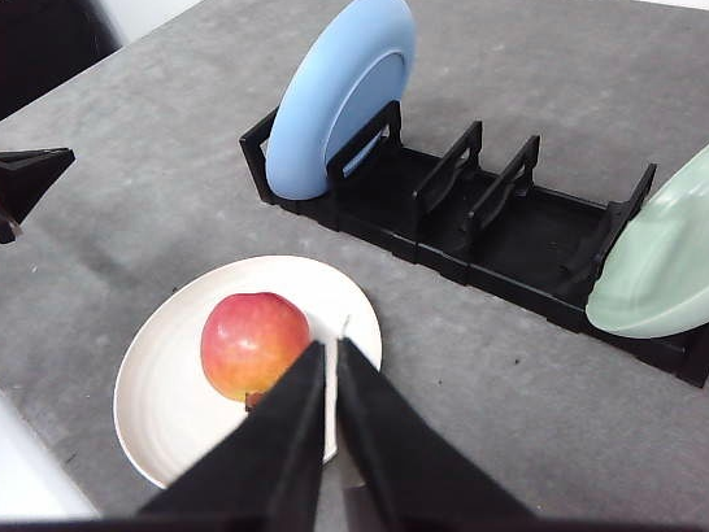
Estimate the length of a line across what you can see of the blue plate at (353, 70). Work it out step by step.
Physical size ≈ 18.4 cm
Opposite edges: (269, 182), (407, 5)
Size in the image = √((407 − 269)² + (182 − 5)²) = 224 px
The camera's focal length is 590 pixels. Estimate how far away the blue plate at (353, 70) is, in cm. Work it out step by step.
Depth = focal length × physical size ÷ size in the image = 590 × 18.4 ÷ 224 = 48.5 cm
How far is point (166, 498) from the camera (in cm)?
7.0
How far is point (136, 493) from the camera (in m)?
0.401
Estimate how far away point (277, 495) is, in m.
0.070
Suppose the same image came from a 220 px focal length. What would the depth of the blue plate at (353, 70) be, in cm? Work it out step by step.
Depth = focal length × physical size ÷ size in the image = 220 × 18.4 ÷ 224 = 18.1 cm
